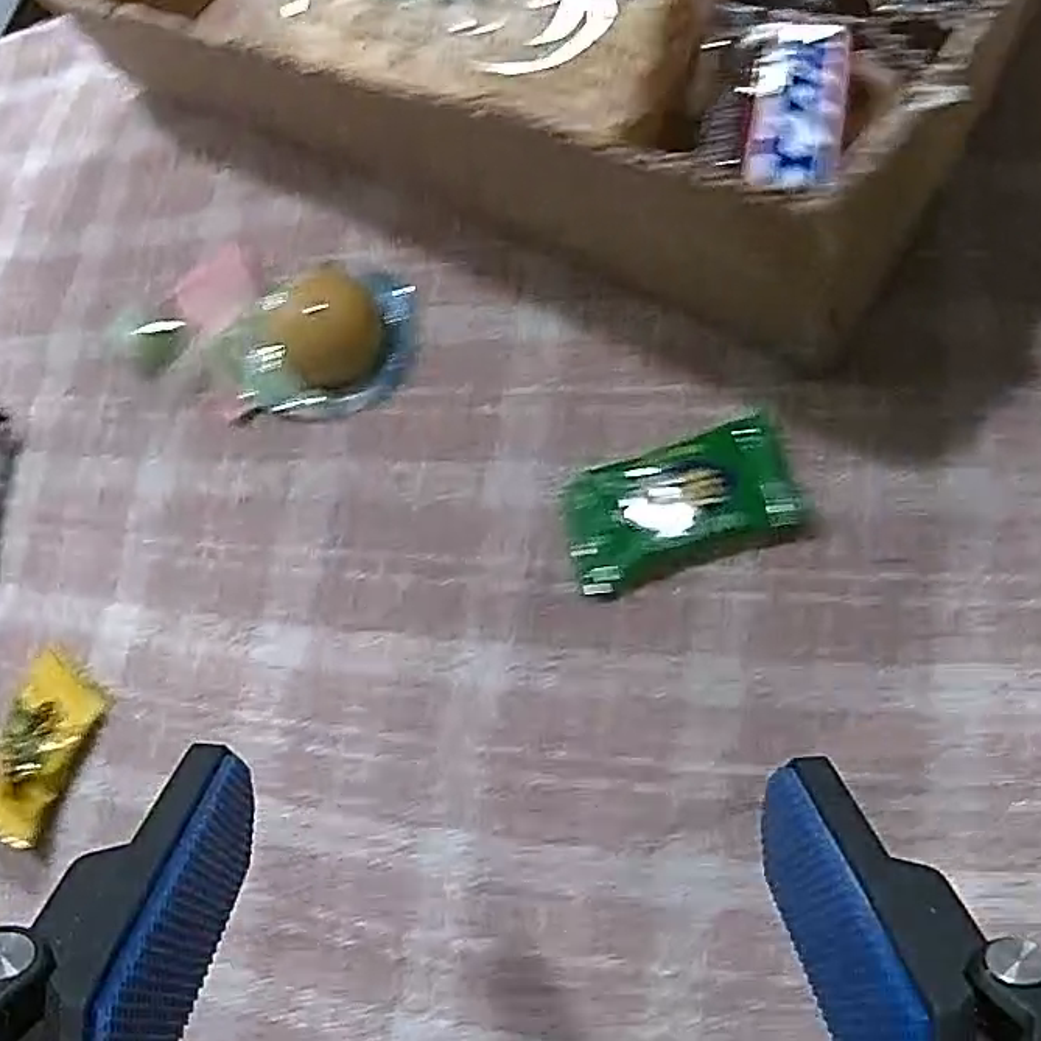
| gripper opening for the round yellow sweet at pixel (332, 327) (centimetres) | 2.5 |
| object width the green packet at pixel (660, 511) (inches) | 0.9 |
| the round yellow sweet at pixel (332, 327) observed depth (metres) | 0.212 |
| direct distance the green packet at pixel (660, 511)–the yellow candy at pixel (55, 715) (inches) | 6.0 |
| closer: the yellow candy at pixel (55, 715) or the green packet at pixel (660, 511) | green packet |
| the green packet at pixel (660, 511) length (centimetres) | 4.6 |
